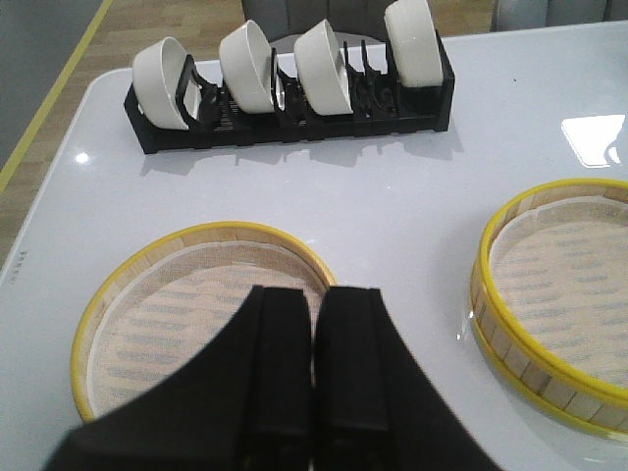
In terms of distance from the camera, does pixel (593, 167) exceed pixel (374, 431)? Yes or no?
Yes

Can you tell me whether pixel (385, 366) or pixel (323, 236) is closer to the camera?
Pixel (385, 366)

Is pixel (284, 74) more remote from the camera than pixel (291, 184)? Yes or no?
Yes

